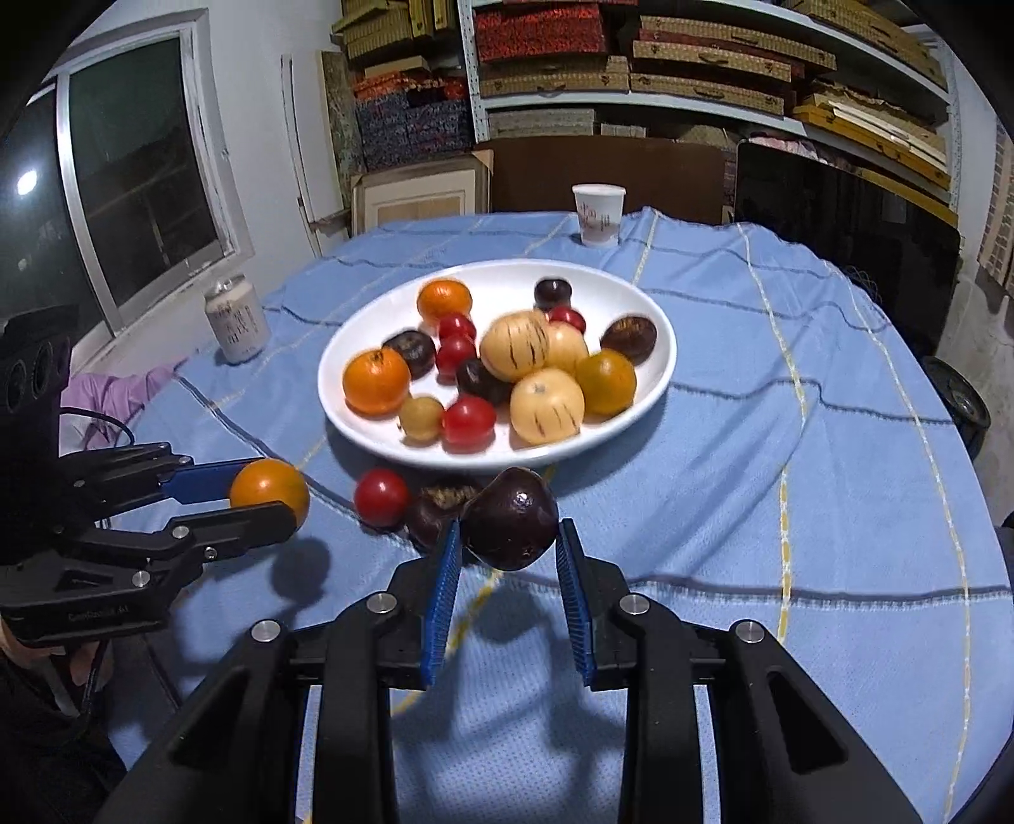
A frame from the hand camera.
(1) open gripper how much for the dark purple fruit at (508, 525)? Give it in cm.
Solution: That'd be about 3.1 centimetres.
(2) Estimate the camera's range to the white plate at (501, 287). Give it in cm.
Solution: The white plate at (501, 287) sits about 35.7 centimetres away.
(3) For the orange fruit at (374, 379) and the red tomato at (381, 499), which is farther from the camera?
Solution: The orange fruit.
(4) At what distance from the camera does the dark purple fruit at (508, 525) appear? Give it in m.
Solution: I'd say 0.114 metres.
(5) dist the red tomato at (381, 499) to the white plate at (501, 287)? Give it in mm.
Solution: About 249 millimetres apart.
